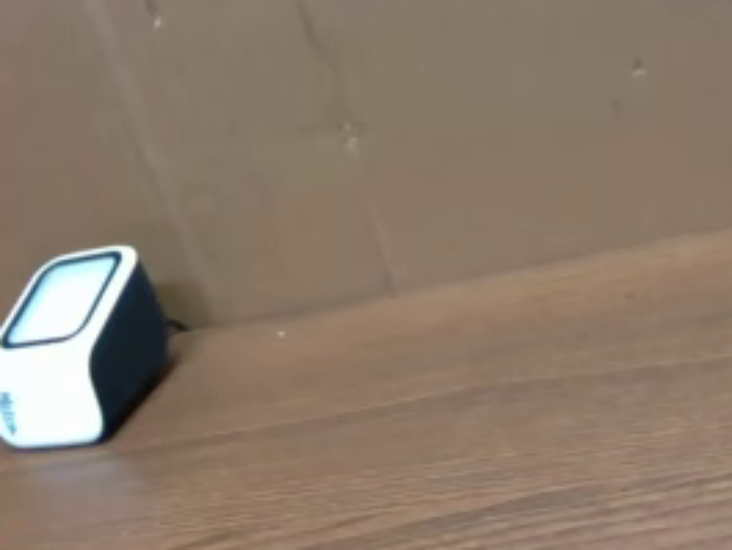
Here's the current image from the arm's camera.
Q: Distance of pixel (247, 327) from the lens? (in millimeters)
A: 679
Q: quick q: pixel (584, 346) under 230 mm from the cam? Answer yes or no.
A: no
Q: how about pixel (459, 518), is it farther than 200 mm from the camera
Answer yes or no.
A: yes
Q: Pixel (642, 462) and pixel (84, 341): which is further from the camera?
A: pixel (84, 341)
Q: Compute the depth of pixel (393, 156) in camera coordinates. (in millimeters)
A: 615
